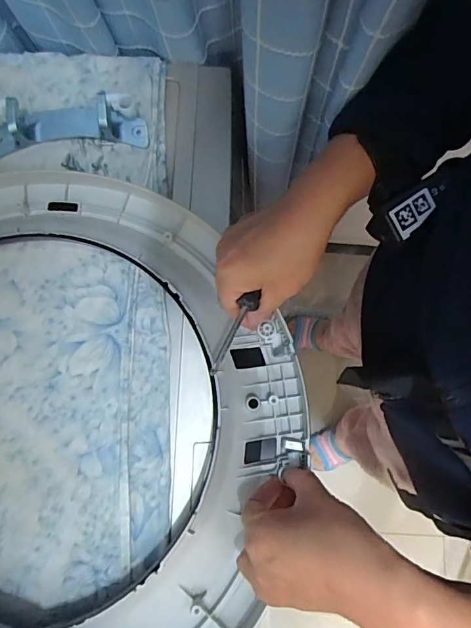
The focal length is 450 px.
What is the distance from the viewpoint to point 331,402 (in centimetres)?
116.4

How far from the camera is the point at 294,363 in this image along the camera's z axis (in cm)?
40.0

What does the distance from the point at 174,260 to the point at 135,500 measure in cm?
21.3

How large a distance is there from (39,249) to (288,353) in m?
0.252

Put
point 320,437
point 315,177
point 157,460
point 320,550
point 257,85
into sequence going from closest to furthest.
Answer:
point 320,550 < point 315,177 < point 257,85 < point 157,460 < point 320,437

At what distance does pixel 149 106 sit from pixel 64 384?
0.284 m

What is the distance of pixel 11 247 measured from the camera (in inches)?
16.83

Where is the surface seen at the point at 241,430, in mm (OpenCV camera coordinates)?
(6, 101, 388)

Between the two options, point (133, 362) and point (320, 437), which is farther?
point (320, 437)

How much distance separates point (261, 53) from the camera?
317 millimetres

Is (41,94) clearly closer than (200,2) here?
No

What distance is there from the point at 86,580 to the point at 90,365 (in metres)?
0.176

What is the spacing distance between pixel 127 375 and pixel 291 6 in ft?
1.021

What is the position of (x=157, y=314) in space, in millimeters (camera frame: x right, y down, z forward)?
(-72, 0, 419)

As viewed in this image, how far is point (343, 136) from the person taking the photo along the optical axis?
0.302 meters

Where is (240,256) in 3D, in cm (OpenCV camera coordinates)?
(0.4, -4.2, 32.7)

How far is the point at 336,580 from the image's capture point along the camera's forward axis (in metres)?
0.267

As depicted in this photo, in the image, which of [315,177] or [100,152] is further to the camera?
[100,152]

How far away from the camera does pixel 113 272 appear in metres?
0.428

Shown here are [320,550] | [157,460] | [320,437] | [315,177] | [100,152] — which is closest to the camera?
[320,550]

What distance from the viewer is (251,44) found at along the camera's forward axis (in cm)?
31.6

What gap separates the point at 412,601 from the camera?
242 millimetres

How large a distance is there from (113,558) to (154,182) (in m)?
0.338
